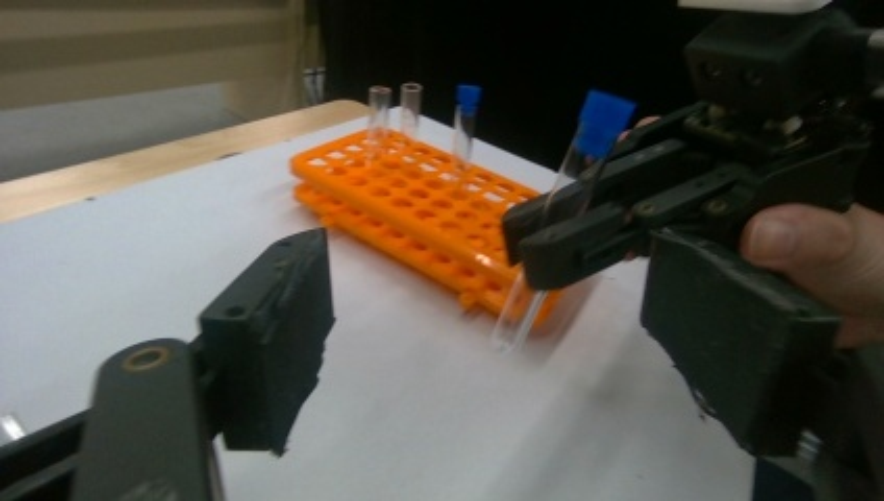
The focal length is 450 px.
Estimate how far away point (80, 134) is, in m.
1.733
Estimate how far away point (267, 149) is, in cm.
48.2
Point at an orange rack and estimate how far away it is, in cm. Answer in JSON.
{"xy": [422, 209], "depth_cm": 34.1}
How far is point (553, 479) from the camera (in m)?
0.239
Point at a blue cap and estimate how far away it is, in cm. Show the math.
Pixel: (605, 113)
Edges: (591, 155), (613, 96)
Apparent size = √((613 - 591)² + (155 - 96)²) = 63 px
Real size ≈ 2.0 cm
Depth = focal length · real size / apparent size = 450 · 2.0 / 63 = 14.3 cm
